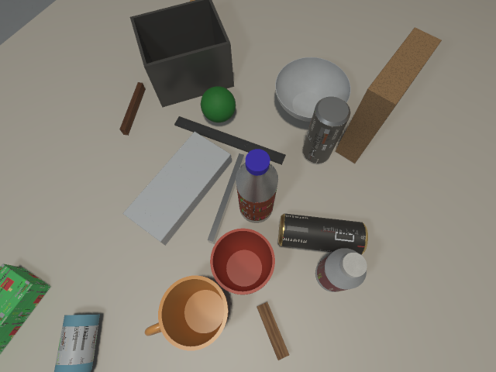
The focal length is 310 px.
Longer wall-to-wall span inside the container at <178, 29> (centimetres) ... 14.3 centimetres
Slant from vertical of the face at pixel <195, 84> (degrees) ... 0°
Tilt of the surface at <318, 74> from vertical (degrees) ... 36°
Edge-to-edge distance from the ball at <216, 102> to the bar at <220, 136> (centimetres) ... 1.2 centimetres
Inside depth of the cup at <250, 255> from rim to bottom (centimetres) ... 8.6 centimetres
